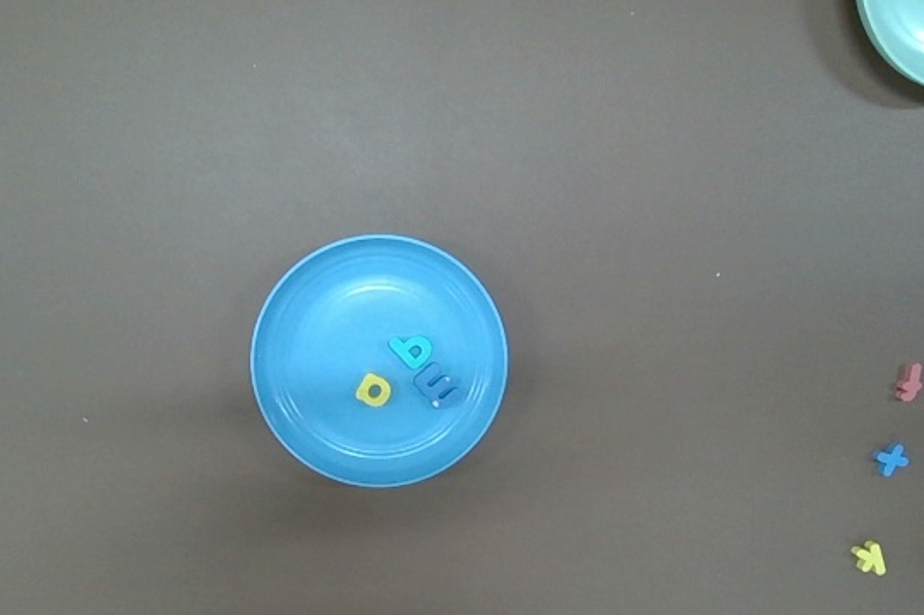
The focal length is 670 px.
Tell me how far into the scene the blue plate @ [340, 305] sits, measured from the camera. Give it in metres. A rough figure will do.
Approx. 0.52 m
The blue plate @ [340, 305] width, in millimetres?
Approx. 199 mm
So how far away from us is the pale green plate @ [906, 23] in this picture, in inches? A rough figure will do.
Approx. 20 in
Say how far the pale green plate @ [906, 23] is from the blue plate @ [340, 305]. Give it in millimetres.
Approx. 484 mm
